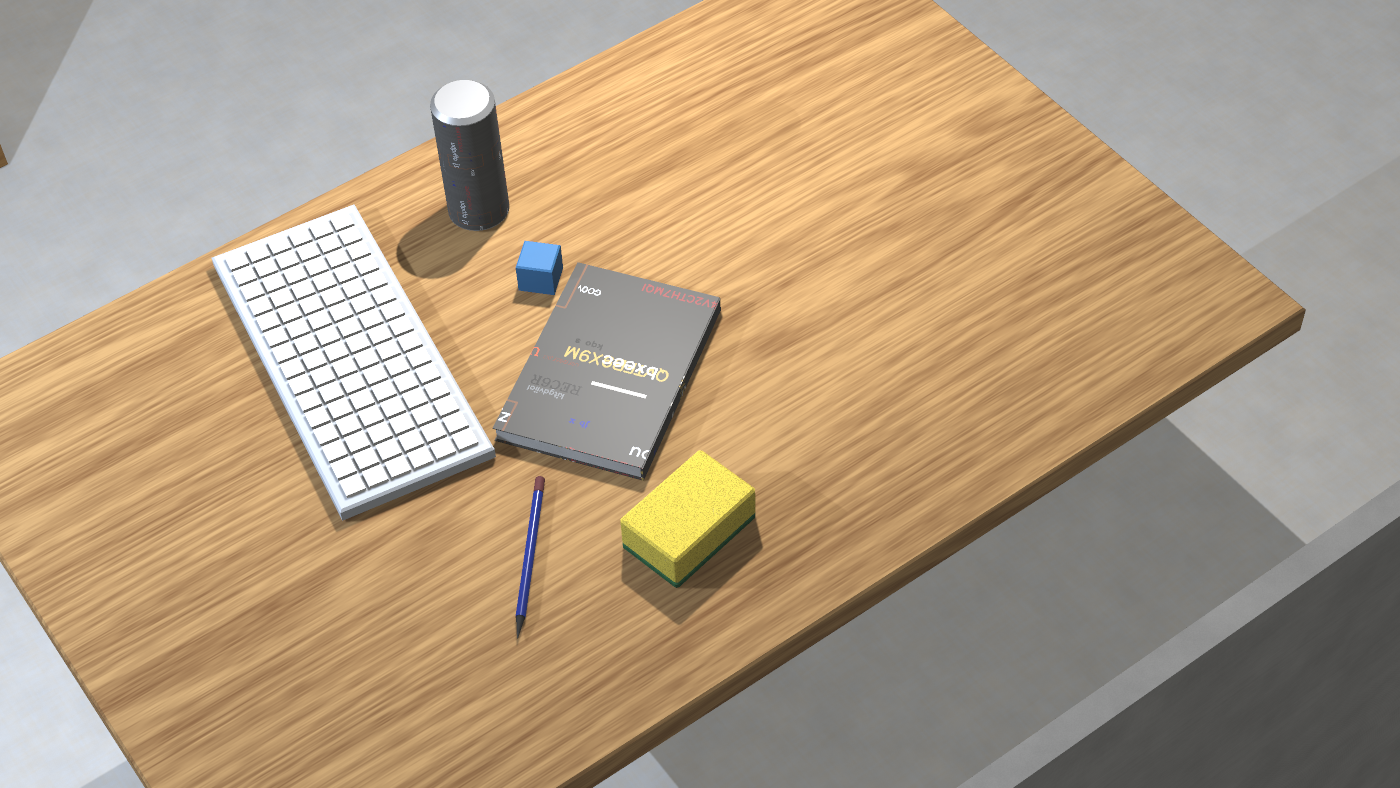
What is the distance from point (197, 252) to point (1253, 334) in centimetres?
151.6

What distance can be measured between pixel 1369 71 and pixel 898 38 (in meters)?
1.199

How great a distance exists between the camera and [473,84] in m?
1.832

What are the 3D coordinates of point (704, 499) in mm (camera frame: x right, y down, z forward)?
(3, 80, 1683)

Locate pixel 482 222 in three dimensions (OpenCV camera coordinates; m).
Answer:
(-0.186, -0.146, 1.900)

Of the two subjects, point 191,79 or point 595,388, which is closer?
point 595,388

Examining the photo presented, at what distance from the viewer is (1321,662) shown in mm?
1534

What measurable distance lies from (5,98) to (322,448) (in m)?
1.518

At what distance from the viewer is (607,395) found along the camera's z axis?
177.4cm

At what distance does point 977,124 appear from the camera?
197.6 centimetres

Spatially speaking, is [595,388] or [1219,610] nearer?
[1219,610]

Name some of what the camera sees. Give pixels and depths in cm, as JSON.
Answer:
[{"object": "keyboard", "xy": [352, 361], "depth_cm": 180.4}, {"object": "book", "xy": [608, 371], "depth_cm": 179.0}]

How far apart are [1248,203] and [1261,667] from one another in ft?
4.916

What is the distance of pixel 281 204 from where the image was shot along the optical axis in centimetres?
290.5

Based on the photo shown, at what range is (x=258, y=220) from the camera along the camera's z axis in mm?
2888

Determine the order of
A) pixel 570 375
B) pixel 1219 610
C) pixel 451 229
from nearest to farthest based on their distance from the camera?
1. pixel 1219 610
2. pixel 570 375
3. pixel 451 229

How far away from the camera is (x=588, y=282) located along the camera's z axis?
1850mm

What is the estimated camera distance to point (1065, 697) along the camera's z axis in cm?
241.1
